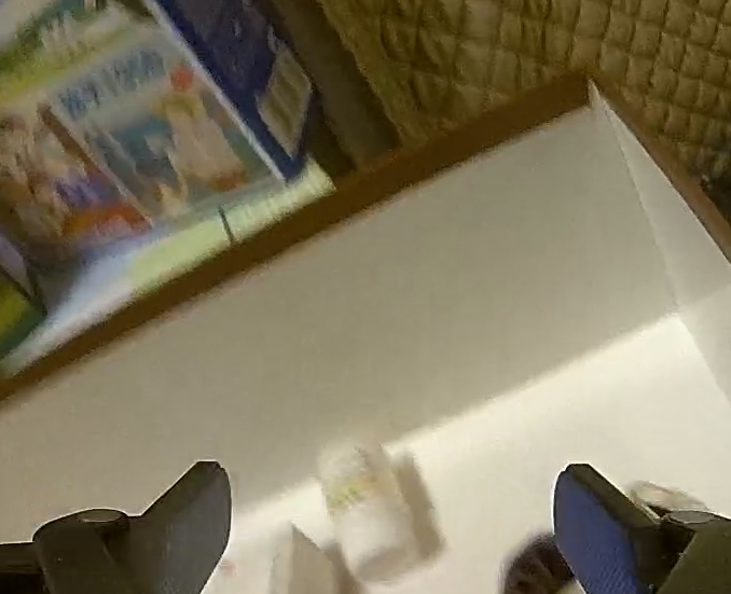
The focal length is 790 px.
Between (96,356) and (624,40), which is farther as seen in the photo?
(624,40)

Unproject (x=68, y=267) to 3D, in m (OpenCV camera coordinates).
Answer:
(-0.213, -0.021, 0.553)

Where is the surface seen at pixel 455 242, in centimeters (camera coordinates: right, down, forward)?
(2.8, -1.7, 25.0)

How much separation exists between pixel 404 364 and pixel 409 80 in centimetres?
32.9

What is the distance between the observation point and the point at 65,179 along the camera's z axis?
49.1cm

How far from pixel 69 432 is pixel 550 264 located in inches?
7.23

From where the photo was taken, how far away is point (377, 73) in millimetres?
552

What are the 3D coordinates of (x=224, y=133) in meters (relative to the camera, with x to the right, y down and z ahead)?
(-0.081, -0.093, 0.451)

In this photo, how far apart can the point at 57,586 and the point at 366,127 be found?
0.53 metres

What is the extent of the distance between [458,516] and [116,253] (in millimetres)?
338

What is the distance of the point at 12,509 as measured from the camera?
313mm

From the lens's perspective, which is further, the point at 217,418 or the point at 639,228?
the point at 217,418

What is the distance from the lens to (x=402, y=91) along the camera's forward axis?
56.3 cm

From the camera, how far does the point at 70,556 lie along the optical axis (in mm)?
84

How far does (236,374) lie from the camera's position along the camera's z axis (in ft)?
0.91

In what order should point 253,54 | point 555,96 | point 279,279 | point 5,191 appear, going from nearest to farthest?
point 555,96, point 279,279, point 253,54, point 5,191

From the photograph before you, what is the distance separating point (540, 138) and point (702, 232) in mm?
66

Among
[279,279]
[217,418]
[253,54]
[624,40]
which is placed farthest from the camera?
[624,40]

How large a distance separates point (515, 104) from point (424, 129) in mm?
359

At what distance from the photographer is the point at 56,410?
10.87 inches

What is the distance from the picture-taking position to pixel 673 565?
8.9 cm

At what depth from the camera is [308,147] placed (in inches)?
19.34

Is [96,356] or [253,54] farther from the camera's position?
[253,54]
